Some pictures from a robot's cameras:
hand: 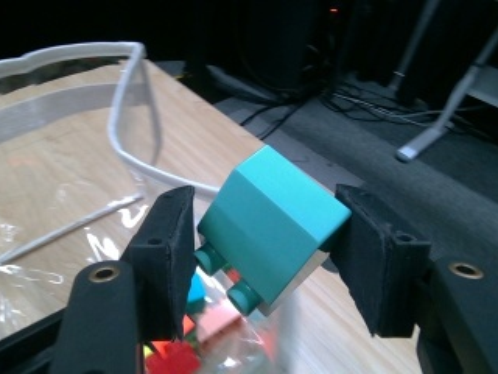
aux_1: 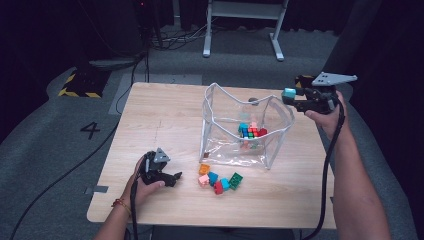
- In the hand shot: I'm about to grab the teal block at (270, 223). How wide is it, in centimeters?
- 2.9 cm
